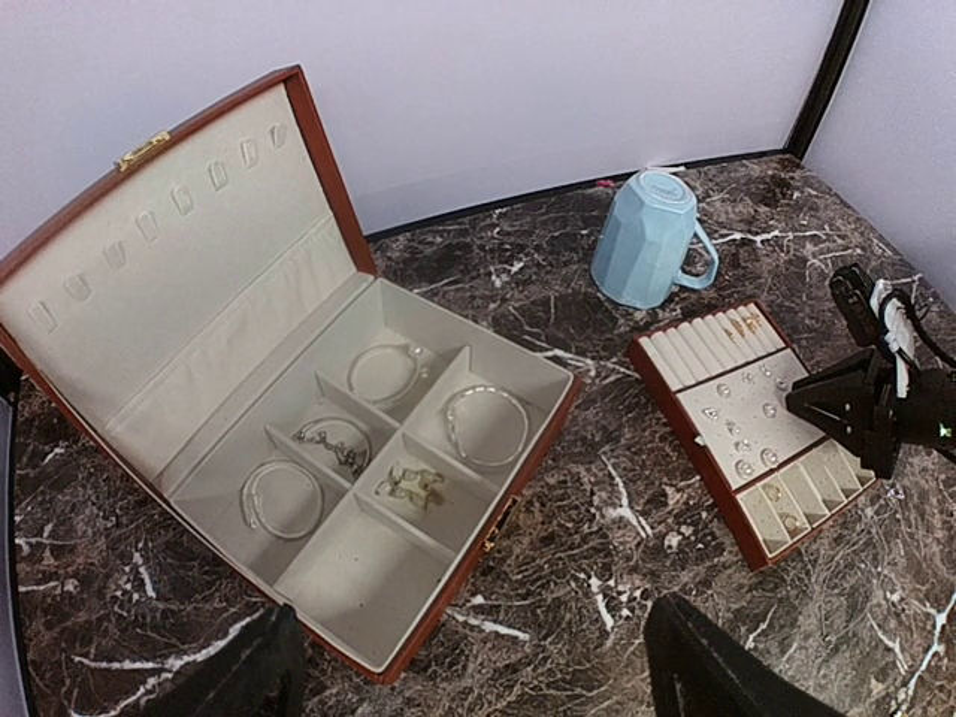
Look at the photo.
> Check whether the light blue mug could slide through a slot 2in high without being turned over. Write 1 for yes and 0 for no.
0
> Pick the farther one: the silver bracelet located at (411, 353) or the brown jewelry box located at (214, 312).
the silver bracelet
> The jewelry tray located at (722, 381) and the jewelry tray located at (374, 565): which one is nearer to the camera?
the jewelry tray located at (374, 565)
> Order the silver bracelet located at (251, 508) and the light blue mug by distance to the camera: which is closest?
the silver bracelet
